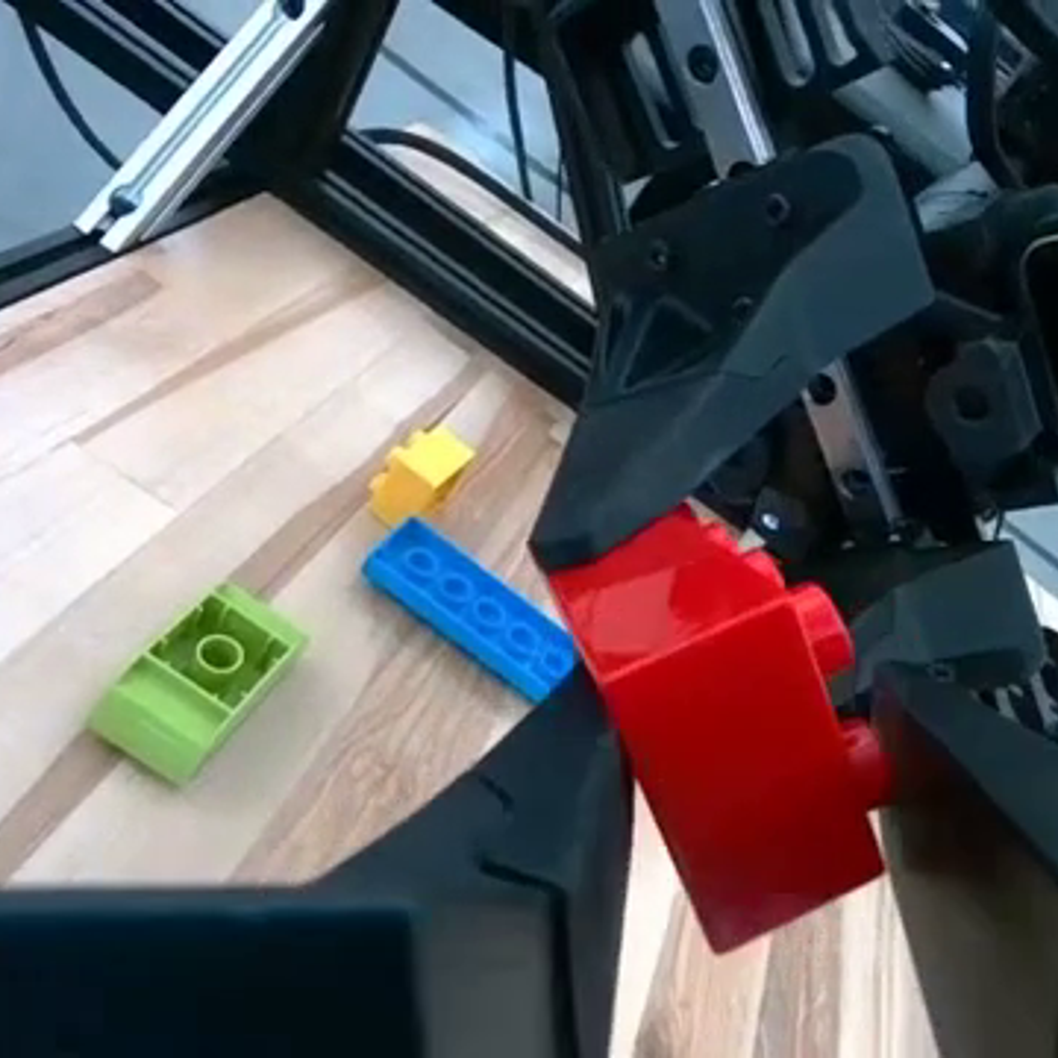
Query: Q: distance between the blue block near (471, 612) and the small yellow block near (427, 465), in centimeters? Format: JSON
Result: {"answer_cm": 6.0}
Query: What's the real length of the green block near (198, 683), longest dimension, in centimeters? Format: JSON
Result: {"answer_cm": 5.8}
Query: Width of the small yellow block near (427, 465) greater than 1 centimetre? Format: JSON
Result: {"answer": true}
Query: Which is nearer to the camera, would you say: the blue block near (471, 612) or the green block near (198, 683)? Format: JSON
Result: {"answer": "green block"}
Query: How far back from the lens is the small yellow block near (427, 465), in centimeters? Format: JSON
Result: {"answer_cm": 37.1}
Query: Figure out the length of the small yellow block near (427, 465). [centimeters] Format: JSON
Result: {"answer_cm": 4.6}
